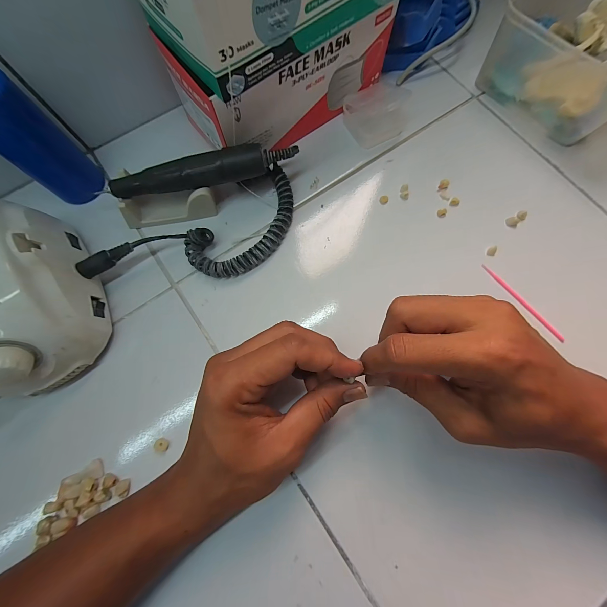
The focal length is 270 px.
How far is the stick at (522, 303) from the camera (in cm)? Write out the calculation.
Endpoints: (483, 265), (564, 341)
Actual size ≈ 10.5 cm
Apparent size = √((564 − 483)² + (341 − 265)²) = 111 px
Distance from the camera = focal length × actual size / apparent size = 270 × 10.5 / 111 = 25.5 cm
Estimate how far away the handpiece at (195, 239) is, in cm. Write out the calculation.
Endpoints: (77, 270), (297, 147)
Actual size ≈ 23.7 cm
Apparent size = √((297 − 77)² + (270 − 147)²) = 252 px
Distance from the camera = focal length × actual size / apparent size = 270 × 23.7 / 252 = 25.4 cm
